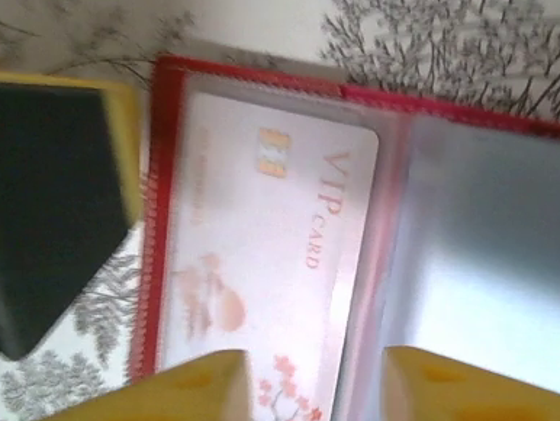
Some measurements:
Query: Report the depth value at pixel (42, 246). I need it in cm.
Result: 11.8 cm
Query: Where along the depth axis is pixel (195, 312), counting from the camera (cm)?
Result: 16.8 cm
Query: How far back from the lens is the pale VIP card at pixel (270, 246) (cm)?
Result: 15.1 cm
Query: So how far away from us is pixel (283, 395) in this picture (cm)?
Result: 16.1 cm
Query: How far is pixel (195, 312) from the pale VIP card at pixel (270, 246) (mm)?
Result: 35 mm
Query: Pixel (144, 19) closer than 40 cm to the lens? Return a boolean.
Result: True
